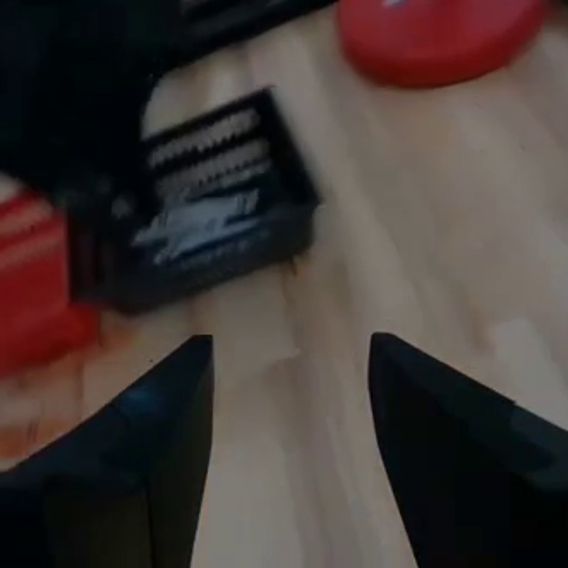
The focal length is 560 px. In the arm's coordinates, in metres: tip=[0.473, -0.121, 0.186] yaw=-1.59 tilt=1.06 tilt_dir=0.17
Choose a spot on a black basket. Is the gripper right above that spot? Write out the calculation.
Black basket: at (225, 155)
Spot straight below the gripper: (395, 546)
Gap right in the picture ≈ -0.070 m
Gap up in the picture ≈ 0.244 m
Picture right, in the arm's axes = (cos(yaw), sin(yaw)) = (cos(-1.59), sin(-1.59)) = (-0.019, -1.000)
Picture up, in the arm's axes = (-sin(yaw), cos(yaw)) = (1.000, -0.019)
Move = gap right · picture right + gap up · picture up = -0.070 · (-0.019, -1.000) + 0.244 · (1.000, -0.019) = (0.245, 0.065) m
Target = tip + move = (0.473, -0.121) + (0.245, 0.065) = (0.718, -0.056) m
Length of the move = √(0.245² + 0.065²) = 0.253 m
Lined up (within 0.02 m)? 0.253 ≥ 0.02, so no
